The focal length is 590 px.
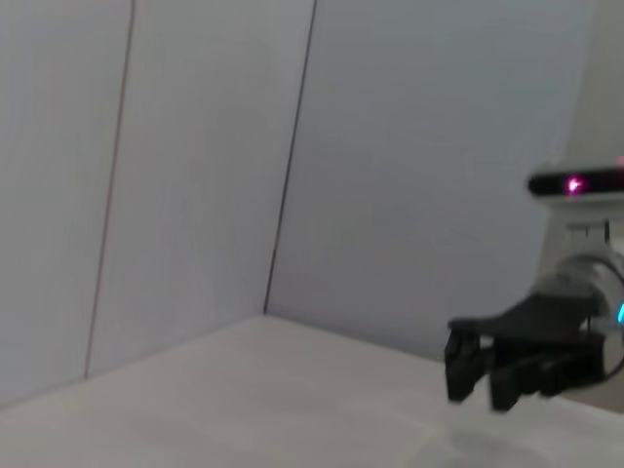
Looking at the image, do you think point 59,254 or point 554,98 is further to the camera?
point 554,98

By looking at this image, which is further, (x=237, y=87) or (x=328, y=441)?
(x=237, y=87)

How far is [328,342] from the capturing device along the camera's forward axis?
86.2cm

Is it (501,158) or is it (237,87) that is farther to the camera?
(501,158)

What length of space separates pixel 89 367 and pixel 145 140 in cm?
23.4

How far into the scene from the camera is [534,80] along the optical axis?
82.8cm

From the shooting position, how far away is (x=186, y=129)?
0.658 meters

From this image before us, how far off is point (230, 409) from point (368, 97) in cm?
51.5

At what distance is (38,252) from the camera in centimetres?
50.1

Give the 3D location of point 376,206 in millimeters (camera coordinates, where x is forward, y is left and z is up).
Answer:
(897, -108, 46)

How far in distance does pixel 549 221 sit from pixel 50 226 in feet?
2.102

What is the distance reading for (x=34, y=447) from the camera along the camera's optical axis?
1.520 feet

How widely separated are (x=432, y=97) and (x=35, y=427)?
658 mm

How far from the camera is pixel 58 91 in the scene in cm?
48.3

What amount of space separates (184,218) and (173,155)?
82 millimetres

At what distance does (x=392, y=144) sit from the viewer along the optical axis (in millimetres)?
886

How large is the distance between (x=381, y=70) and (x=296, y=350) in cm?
42.8

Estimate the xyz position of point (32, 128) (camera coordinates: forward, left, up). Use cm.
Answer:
(46.9, 21.3, 8.5)

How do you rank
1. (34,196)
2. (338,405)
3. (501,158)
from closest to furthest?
(34,196) < (338,405) < (501,158)

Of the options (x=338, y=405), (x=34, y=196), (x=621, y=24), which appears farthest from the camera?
(x=621, y=24)

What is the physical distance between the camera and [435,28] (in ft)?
2.825

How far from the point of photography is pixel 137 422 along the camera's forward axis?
1.738ft

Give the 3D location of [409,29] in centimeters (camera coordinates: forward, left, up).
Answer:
(87.1, -15.2, 30.2)
